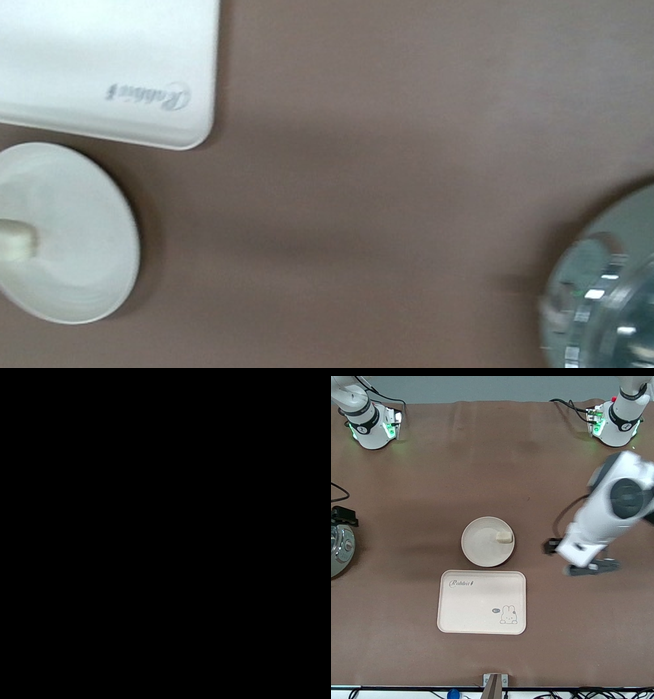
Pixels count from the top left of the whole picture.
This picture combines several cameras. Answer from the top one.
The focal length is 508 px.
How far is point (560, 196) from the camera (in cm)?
44.7
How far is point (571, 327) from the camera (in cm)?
37.1
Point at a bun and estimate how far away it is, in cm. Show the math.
Location: (1, 240)
Edge pixels: (0, 219), (0, 261)
Size in the image = 261 - 219 = 42 px
Real size ≈ 4.6 cm
Distance from the camera = focal length × real size / size in the image = 508 × 4.6 / 42 = 55.6 cm
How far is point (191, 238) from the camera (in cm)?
53.2
